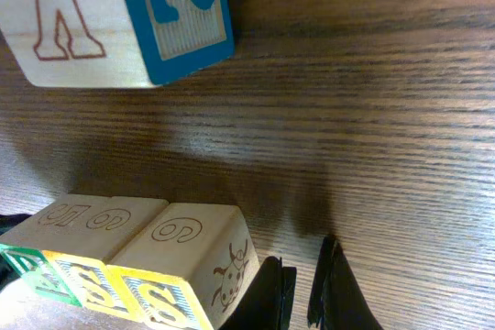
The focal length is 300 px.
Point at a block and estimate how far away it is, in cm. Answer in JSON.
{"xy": [187, 266], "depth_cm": 7.8}
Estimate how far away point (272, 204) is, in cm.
9.5
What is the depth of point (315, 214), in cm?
9.1
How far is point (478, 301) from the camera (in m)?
0.086
